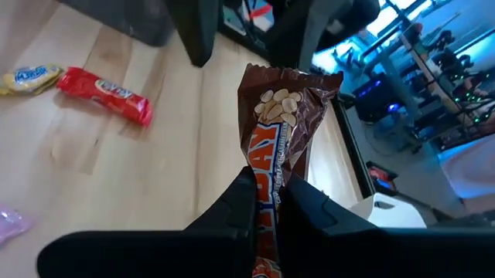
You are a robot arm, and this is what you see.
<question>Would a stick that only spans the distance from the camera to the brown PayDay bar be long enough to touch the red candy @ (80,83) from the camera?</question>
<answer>no</answer>
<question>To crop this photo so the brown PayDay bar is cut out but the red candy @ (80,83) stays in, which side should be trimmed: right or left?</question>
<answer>right</answer>
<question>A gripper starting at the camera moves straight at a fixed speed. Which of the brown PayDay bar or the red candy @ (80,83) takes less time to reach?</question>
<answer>the brown PayDay bar</answer>
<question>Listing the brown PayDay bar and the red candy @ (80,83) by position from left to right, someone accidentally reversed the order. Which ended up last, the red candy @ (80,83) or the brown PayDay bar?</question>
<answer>the red candy</answer>
